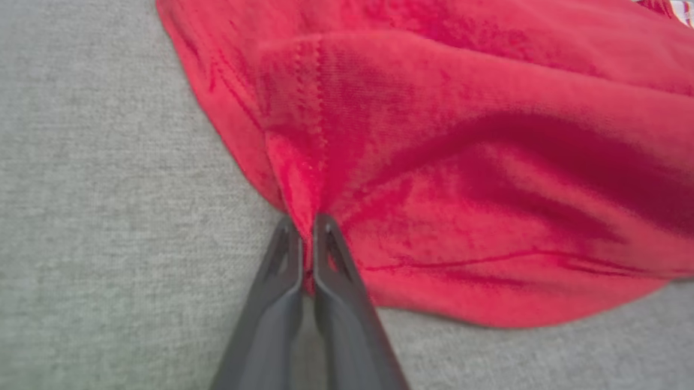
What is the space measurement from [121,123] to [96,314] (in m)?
0.06

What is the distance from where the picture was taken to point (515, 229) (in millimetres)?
113

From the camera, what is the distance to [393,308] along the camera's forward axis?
97mm

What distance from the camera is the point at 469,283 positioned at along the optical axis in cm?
10.4

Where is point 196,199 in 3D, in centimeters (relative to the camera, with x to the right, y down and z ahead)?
(-4.1, 0.1, 9.8)

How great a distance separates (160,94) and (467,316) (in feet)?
0.37

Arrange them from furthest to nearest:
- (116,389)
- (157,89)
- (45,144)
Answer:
(157,89), (45,144), (116,389)

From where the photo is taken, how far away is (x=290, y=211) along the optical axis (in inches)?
3.78

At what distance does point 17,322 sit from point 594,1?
248 mm

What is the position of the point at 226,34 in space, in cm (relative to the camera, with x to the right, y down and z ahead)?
(-4.4, -5.9, 13.3)

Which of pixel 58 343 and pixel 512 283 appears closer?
pixel 58 343

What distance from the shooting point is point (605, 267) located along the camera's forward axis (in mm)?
119

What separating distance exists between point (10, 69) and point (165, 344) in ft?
0.35

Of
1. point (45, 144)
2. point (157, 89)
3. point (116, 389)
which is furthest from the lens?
point (157, 89)

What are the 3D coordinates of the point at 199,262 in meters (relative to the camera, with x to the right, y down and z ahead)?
(-0.036, 0.017, 0.088)

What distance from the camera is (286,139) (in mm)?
106

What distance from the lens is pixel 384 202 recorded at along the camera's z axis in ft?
0.35

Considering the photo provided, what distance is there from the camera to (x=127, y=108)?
11.0cm

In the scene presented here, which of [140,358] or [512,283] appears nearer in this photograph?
[140,358]

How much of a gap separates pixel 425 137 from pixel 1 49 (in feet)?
0.47

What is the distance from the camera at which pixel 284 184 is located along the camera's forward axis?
100 millimetres

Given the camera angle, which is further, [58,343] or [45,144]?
[45,144]
